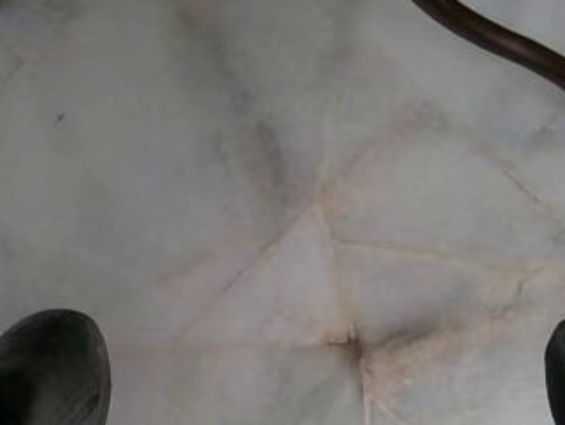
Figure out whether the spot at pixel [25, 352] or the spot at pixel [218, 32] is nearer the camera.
spot at pixel [25, 352]

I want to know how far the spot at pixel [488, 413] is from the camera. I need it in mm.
643

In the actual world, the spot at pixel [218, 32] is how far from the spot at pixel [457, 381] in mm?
410

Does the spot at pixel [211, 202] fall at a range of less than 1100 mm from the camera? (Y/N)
Y

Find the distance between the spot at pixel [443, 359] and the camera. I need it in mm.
654

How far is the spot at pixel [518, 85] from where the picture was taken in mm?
716

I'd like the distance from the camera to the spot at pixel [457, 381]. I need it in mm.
649

